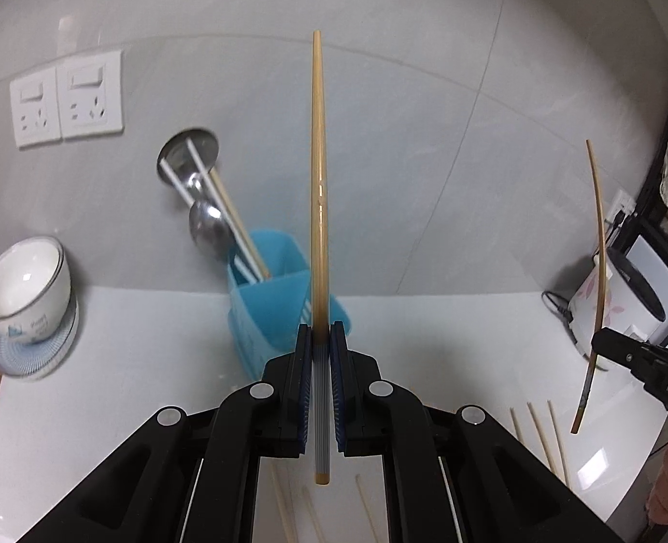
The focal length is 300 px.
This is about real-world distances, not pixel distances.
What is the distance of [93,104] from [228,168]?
0.566 ft

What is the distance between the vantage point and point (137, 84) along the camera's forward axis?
19.9 centimetres

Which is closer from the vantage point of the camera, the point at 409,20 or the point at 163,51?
the point at 163,51

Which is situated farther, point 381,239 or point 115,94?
point 381,239

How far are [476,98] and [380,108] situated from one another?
0.402ft

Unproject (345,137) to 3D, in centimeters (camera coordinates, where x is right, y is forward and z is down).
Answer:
(1.3, 29.1, -14.0)

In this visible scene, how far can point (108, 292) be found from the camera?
35.3 centimetres

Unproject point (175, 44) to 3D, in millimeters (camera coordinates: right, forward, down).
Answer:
(-143, 184, -209)

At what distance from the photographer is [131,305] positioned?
0.35 meters

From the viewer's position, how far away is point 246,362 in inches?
12.78

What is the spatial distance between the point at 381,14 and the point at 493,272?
464 millimetres

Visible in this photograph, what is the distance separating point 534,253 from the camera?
0.49 metres

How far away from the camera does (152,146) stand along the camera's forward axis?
0.811 feet

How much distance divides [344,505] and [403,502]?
0.909 feet

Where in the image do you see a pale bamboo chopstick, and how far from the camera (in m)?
(319, 178), 0.127 m

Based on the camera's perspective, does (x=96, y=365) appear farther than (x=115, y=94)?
Yes

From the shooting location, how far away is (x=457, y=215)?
393mm

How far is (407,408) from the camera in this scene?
71mm

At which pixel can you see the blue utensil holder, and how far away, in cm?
(262, 317), 29.2 cm
